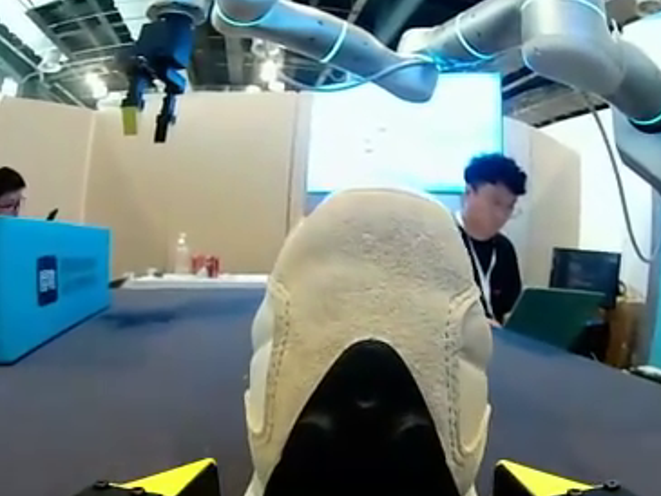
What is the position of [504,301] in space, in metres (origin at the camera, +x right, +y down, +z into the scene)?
(0.643, 0.181, 1.308)

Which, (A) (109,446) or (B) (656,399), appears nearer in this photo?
(A) (109,446)

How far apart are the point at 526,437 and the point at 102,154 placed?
109.55 inches

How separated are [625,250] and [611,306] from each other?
0.67m

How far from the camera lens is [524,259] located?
2384 mm

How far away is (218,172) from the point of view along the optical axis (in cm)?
230.9

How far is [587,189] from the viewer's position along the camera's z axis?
272.8 cm

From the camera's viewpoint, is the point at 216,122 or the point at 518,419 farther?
the point at 216,122

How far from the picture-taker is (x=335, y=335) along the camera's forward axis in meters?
0.09

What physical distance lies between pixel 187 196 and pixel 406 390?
7.957 feet

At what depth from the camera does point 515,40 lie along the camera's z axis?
49.7 centimetres

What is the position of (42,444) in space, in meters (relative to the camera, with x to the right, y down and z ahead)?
(-0.168, 0.099, 0.150)

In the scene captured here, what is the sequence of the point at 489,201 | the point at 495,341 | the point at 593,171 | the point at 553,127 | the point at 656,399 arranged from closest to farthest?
the point at 656,399 < the point at 495,341 < the point at 489,201 < the point at 593,171 < the point at 553,127

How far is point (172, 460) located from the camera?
160mm

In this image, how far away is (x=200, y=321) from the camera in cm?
53.1

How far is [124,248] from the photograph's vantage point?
7.396 feet

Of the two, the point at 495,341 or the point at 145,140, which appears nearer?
the point at 495,341

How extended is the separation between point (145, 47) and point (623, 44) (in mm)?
646

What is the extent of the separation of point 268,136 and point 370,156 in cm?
72.2

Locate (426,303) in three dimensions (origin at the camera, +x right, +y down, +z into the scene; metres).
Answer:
(0.023, 0.013, 0.090)

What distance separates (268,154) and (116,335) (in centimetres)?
205.3

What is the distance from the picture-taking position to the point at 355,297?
3.60 inches

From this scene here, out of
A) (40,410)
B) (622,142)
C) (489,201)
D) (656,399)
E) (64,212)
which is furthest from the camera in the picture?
(64,212)
